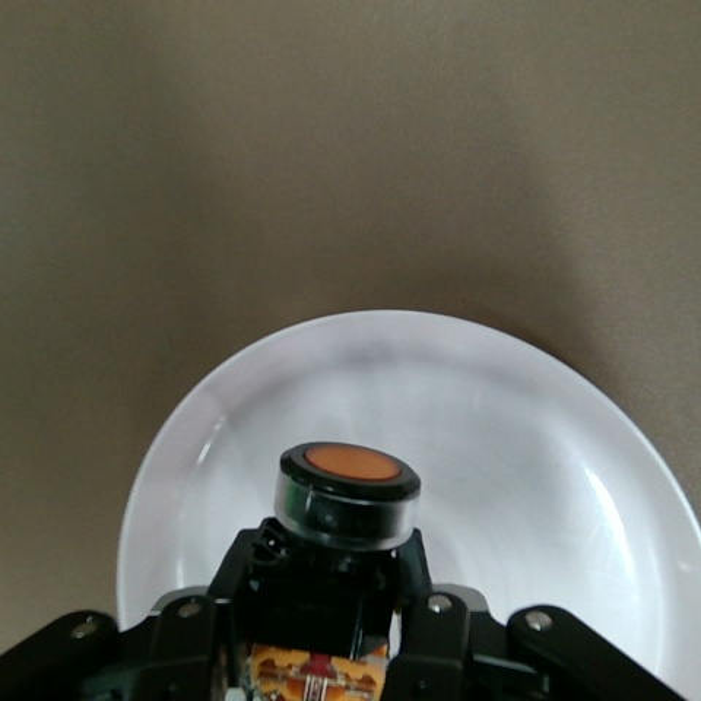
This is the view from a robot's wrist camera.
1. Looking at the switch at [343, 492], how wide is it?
3.3 centimetres.
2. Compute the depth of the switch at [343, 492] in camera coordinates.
12.8 centimetres.
